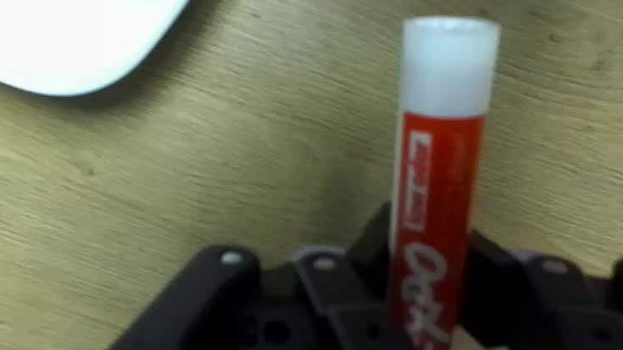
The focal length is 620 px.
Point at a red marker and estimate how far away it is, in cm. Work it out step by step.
Position in the image: (449, 44)
Edge pixels: (394, 190), (471, 195)
Size in the image = √((471 - 394)² + (195 - 190)²) = 77 px
True size ≈ 1.6 cm
Distance = focal length × true size / size in the image = 620 × 1.6 / 77 = 12.9 cm
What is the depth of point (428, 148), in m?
0.125
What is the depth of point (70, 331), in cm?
33.2
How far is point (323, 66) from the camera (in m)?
0.295
